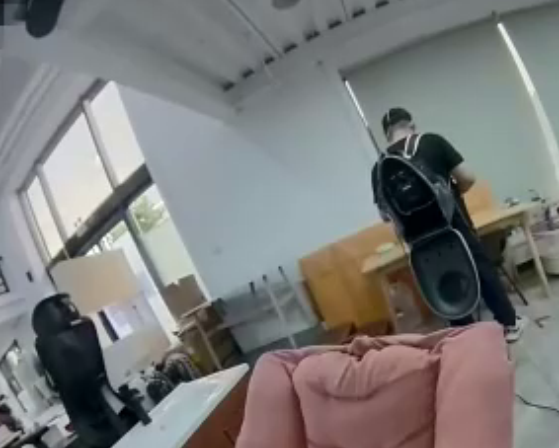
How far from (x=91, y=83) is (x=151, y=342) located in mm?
3967

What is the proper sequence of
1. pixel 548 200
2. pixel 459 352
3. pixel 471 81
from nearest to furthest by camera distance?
pixel 459 352 → pixel 548 200 → pixel 471 81

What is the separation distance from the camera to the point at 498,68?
2.610 metres

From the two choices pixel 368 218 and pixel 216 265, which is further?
pixel 216 265

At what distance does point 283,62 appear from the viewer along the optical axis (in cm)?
313.6

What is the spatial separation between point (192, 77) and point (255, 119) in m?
0.813

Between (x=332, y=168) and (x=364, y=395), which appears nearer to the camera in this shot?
(x=364, y=395)

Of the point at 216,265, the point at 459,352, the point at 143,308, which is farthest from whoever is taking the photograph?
the point at 143,308

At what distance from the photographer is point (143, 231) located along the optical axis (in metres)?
4.372

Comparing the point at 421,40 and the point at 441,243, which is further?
the point at 421,40

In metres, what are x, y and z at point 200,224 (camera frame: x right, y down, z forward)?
(-0.932, -0.018, 3.620)

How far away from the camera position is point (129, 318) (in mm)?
4051

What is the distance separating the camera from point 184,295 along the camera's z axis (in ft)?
11.651

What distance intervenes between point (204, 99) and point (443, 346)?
116.80 inches

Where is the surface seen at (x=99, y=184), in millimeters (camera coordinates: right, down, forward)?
(-2775, -712, 4581)

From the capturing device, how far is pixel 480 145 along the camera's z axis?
270.9cm

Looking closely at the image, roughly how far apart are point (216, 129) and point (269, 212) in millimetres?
1139

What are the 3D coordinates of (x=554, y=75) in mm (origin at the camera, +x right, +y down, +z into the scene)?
(2706, -1791, 2362)

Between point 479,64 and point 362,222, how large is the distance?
210.9cm

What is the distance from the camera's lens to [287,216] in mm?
3231

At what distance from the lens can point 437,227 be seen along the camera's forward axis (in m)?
1.431

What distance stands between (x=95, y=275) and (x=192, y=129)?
2.076m

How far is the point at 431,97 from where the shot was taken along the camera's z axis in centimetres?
287.8
